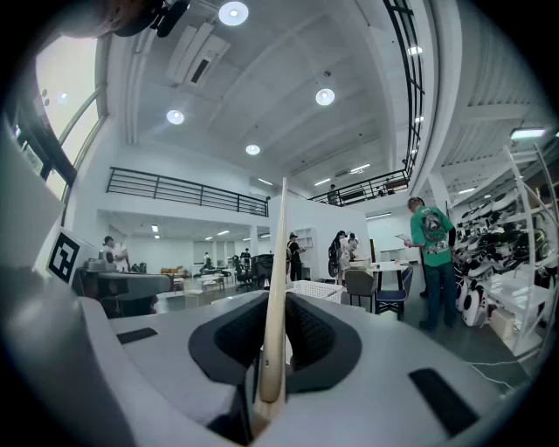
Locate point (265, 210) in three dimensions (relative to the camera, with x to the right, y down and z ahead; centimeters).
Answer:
(-62.4, -61.6, 543.9)

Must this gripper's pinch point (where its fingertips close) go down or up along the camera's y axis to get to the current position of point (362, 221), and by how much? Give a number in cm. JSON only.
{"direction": "up", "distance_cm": 17.1}

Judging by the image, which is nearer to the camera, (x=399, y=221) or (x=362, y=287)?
(x=362, y=287)

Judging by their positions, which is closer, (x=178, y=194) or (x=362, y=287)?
(x=362, y=287)

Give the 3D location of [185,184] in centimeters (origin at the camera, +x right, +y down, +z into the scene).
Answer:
(-288.7, -125.5, 342.5)

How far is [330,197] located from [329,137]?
100.58 inches

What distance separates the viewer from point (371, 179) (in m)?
4.32

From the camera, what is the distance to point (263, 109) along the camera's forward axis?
11.099 feet

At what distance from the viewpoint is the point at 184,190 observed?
3.39m

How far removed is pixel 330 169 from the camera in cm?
684.9

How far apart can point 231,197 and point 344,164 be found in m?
6.06

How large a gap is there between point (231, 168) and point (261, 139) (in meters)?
1.68

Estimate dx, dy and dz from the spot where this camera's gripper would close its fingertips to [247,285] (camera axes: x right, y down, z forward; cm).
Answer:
(-105.6, 190.3, 393.3)

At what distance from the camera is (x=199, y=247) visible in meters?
6.56

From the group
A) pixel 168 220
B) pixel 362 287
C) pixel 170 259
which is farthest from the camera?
pixel 170 259

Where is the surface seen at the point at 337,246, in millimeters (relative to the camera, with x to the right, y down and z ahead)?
(1398, 512, 3021)

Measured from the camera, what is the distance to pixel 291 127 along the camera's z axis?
4215mm

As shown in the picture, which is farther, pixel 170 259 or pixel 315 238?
pixel 170 259

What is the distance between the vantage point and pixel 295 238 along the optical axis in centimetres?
408.2

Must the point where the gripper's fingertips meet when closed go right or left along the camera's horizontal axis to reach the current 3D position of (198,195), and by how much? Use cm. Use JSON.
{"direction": "left", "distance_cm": 252.2}

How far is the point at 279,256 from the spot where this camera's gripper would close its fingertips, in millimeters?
54

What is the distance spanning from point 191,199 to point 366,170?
8.79 m

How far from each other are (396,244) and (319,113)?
5.62 metres

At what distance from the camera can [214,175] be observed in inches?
164.48

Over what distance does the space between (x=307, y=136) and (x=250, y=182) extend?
3322mm

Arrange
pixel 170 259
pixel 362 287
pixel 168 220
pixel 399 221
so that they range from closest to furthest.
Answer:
pixel 362 287, pixel 168 220, pixel 399 221, pixel 170 259

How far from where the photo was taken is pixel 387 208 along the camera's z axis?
3834 mm
